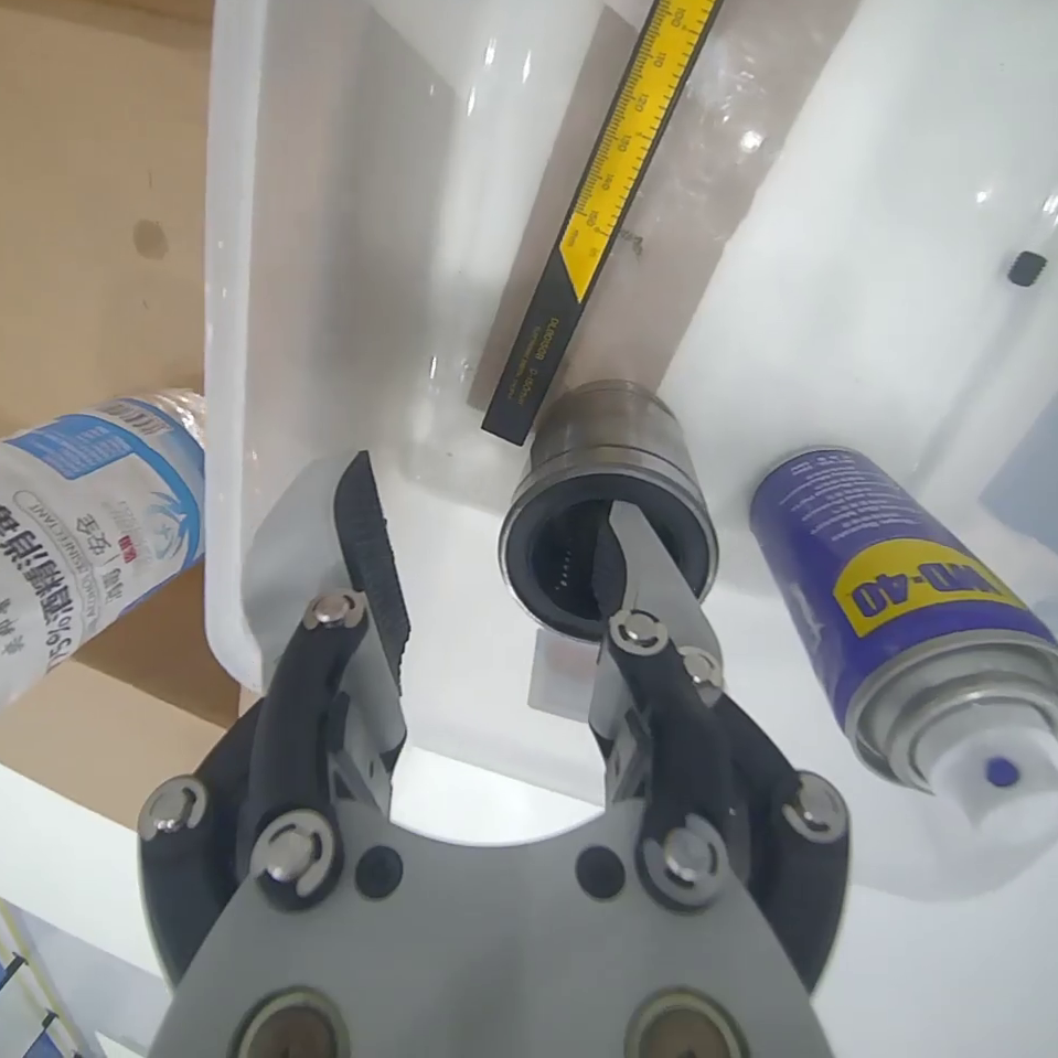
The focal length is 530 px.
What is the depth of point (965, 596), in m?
0.10
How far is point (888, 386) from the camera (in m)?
0.16
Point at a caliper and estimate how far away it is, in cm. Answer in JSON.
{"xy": [649, 91], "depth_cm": 13.3}
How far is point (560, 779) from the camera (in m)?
0.26
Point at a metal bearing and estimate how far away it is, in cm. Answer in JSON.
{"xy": [609, 434], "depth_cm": 13.5}
